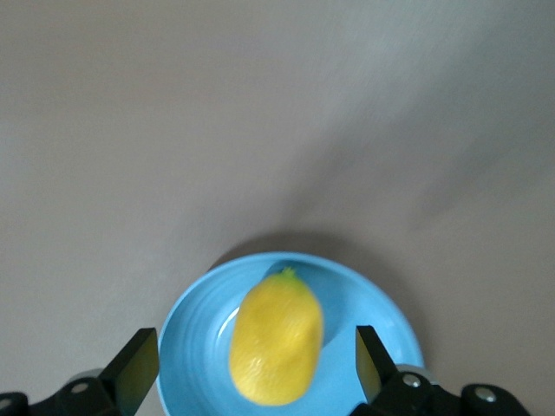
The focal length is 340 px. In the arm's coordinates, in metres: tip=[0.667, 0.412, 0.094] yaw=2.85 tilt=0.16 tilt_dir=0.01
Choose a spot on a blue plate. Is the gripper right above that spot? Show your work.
Blue plate: at (195, 385)
Where the gripper would land: (276, 284)
Offset right in the image ≈ -0.067 m
Offset up in the image ≈ -0.093 m
Image right, in the arm's axes = (cos(yaw), sin(yaw)) = (cos(2.85), sin(2.85)) = (-0.958, 0.287)
Image up, in the arm's axes = (-sin(yaw), cos(yaw)) = (-0.287, -0.958)
Move = offset right * image right + offset up * image up = -0.067 * (-0.958, 0.287) + (-0.093) * (-0.287, -0.958) = (0.091, 0.070) m
New position = tip + move = (0.667, 0.412) + (0.091, 0.070) = (0.758, 0.482) m
Distance to move = sqrt(0.091^2 + 0.070^2) = 0.115 m
Lined up (within 0.02 m)? 0.115 >= 0.02, so no
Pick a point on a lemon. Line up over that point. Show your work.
Lemon: at (278, 333)
Where the gripper would land: (276, 284)
Offset right in the image ≈ 0.004 m
Offset up in the image ≈ -0.027 m
Image right, in the arm's axes = (cos(yaw), sin(yaw)) = (cos(2.85), sin(2.85)) = (-0.958, 0.287)
Image up, in the arm's axes = (-sin(yaw), cos(yaw)) = (-0.287, -0.958)
Move = offset right * image right + offset up * image up = 0.004 * (-0.958, 0.287) + (-0.027) * (-0.287, -0.958) = (0.004, 0.027) m
New position = tip + move = (0.667, 0.412) + (0.004, 0.027) = (0.671, 0.439) m
Distance to move = sqrt(0.004^2 + 0.027^2) = 0.027 m
Lined up already (within 0.02 m)? 0.027 >= 0.02, so no
